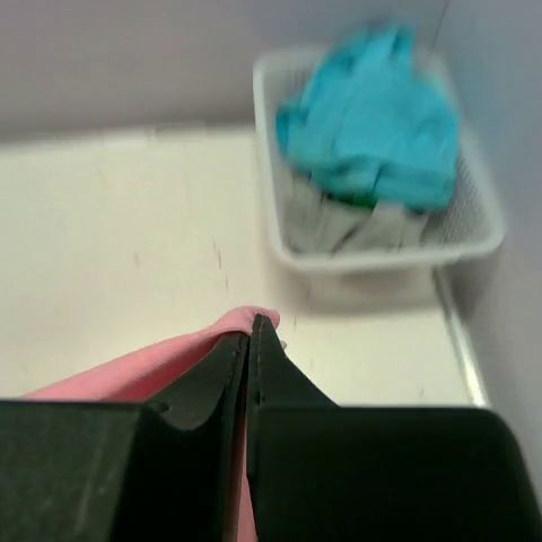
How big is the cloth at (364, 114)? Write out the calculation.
Physical span: about 23.9 cm
Endpoints: (281, 107), (458, 124)
Apparent span = sqrt((458 - 281)^2 + (124 - 107)^2) = 178 px
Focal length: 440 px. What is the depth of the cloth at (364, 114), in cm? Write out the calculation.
Distance from the camera = focal length * physical span / apparent span = 440 * 23.9 / 178 = 59.1 cm
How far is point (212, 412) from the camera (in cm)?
7.0
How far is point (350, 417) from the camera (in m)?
0.034
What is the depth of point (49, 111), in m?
0.665
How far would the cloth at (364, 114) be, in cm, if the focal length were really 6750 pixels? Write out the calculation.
Distance from the camera = focal length * physical span / apparent span = 6750 * 23.9 / 178 = 906.3 cm
